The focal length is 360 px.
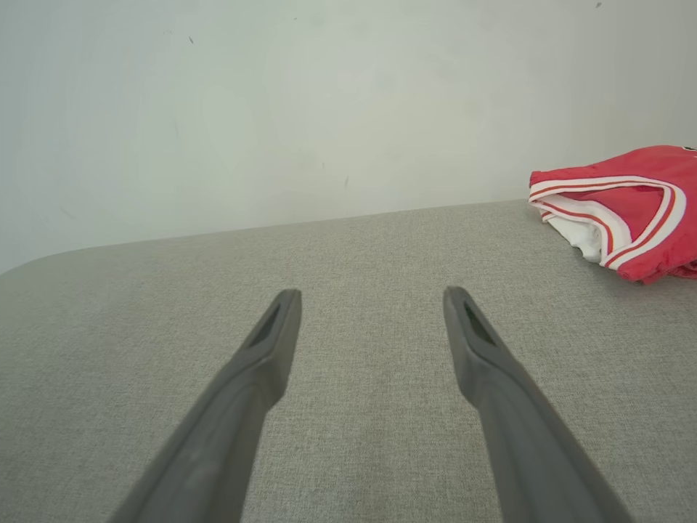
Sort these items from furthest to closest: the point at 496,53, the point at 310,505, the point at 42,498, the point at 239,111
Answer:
the point at 239,111
the point at 496,53
the point at 42,498
the point at 310,505

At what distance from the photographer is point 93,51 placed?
604mm

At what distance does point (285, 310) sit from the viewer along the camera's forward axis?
9.9 cm

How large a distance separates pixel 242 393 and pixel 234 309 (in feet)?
0.88

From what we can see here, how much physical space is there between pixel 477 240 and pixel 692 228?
17.2 cm

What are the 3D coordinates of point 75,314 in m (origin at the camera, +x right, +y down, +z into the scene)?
(-0.275, 0.054, 0.376)

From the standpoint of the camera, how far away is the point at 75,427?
9.92 inches

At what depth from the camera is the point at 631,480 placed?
148 millimetres

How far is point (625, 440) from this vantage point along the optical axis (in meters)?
0.16

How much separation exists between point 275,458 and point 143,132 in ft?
2.11

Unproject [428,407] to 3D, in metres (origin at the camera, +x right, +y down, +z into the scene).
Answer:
(0.048, 0.088, 0.204)

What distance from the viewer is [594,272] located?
0.898 ft

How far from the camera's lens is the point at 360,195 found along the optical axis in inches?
25.23

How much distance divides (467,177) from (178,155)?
503 mm

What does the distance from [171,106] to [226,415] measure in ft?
2.22

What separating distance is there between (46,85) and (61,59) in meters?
0.06

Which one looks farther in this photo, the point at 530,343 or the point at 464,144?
the point at 464,144

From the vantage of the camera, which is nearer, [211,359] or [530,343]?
[530,343]

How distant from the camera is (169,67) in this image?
0.59 meters

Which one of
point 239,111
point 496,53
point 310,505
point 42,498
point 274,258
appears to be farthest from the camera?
point 239,111

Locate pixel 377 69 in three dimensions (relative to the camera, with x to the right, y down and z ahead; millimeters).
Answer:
(44, -284, 541)

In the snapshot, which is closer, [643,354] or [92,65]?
[643,354]

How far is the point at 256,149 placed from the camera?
634 mm
